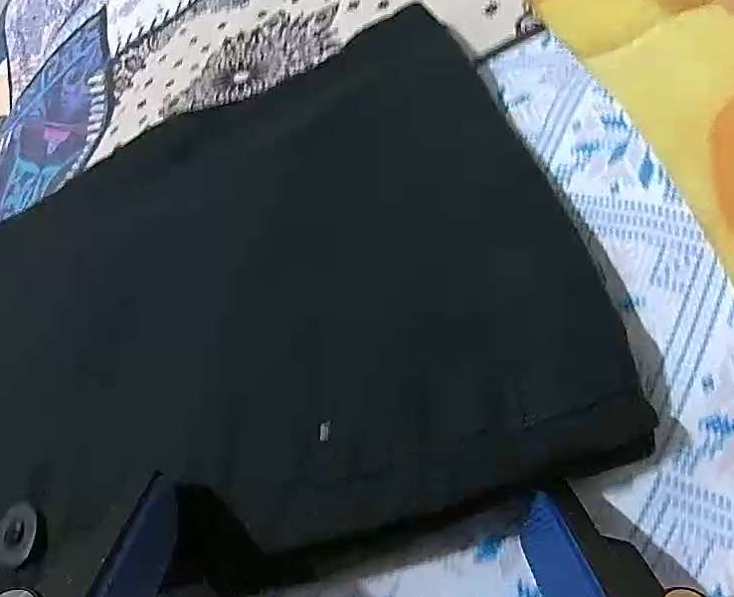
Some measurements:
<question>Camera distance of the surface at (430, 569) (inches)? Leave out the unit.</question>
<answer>4.5</answer>
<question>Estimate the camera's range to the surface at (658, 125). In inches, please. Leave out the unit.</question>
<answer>5.5</answer>
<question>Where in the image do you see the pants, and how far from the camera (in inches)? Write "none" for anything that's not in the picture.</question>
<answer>(264, 290), 6.1 in</answer>
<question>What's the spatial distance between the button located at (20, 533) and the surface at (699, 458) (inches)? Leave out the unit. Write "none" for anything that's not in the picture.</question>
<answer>6.3</answer>
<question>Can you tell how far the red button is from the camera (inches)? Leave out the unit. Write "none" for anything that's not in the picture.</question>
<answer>none</answer>
